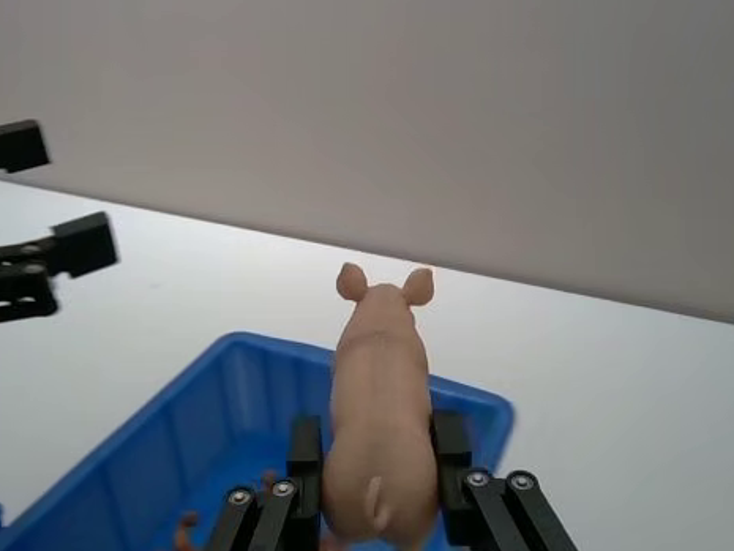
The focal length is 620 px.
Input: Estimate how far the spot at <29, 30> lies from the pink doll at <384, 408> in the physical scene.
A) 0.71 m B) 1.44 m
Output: A
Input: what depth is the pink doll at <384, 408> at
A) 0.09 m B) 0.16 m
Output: B
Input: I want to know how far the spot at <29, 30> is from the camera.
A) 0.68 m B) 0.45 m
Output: A
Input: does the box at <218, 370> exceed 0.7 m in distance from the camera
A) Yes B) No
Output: B
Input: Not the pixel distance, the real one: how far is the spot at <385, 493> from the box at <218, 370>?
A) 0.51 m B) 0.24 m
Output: B
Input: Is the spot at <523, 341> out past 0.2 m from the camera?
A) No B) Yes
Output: B
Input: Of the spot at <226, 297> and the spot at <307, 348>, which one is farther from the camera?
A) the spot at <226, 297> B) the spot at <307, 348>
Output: A
